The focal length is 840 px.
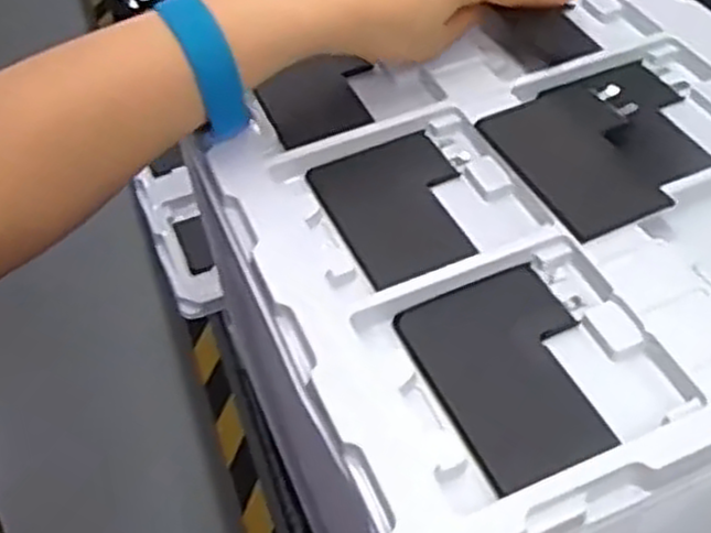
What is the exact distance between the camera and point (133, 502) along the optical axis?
103.0 cm

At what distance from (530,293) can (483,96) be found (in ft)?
0.41

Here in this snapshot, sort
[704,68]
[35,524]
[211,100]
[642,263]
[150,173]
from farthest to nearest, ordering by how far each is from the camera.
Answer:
[35,524] > [150,173] > [704,68] > [211,100] > [642,263]

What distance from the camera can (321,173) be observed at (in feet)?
1.33

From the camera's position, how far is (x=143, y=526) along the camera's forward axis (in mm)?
1028

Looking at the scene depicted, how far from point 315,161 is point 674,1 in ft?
0.73

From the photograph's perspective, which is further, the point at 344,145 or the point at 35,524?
the point at 35,524

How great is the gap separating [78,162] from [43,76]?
0.04 m

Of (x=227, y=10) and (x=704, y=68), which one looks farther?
(x=704, y=68)

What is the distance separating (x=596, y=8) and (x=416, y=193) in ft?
0.59

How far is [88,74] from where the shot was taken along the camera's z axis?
353 millimetres

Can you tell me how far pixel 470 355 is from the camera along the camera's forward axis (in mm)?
315

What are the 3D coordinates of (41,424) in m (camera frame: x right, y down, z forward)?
(-0.347, 0.175, 0.936)

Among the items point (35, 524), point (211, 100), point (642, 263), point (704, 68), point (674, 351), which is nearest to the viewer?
point (674, 351)

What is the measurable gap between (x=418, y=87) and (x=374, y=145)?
0.155 ft

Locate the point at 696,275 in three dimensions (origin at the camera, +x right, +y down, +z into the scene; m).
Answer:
(0.138, 0.004, 0.334)

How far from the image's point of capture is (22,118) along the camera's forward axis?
0.34m

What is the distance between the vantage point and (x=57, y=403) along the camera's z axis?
972mm

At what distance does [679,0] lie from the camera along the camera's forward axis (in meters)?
0.46

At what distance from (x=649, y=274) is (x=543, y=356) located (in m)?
0.06

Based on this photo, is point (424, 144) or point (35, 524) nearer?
point (424, 144)

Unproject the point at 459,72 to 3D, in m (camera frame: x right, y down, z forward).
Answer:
(0.054, -0.101, 0.432)

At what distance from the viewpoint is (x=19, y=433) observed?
2.878 ft
